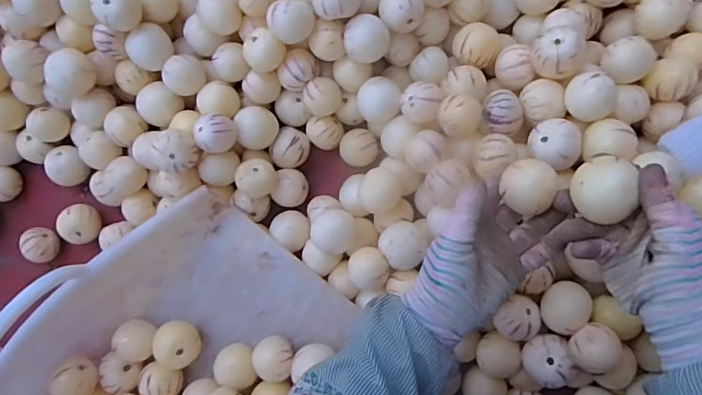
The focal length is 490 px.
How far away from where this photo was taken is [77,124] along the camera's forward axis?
63.3cm

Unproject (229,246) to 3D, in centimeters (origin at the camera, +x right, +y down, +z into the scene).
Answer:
(-14.6, 5.9, 58.7)

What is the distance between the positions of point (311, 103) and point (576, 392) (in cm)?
43.5

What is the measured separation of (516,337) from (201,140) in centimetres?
40.0

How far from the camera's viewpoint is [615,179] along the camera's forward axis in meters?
0.364

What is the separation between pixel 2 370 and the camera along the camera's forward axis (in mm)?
529

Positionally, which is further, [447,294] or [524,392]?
[524,392]

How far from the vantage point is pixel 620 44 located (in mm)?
492

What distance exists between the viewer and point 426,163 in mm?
516

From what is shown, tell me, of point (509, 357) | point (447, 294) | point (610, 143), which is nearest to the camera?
point (447, 294)

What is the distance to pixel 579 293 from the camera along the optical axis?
1.621 ft

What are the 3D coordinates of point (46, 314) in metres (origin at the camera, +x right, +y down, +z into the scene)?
(-0.347, 0.133, 0.556)

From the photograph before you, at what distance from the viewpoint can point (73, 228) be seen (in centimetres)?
64.1

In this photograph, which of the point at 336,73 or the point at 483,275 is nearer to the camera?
the point at 483,275

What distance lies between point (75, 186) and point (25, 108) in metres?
0.135

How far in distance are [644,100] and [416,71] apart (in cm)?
23.4

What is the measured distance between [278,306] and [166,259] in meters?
0.147

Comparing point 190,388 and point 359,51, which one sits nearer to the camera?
point 359,51

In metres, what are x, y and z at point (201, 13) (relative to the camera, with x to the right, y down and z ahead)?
(-0.167, -0.206, 0.545)

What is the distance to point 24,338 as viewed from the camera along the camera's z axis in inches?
21.54

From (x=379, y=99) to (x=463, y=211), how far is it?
0.216m

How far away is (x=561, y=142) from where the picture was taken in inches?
19.34

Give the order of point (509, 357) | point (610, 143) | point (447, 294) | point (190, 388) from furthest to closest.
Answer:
1. point (190, 388)
2. point (509, 357)
3. point (610, 143)
4. point (447, 294)
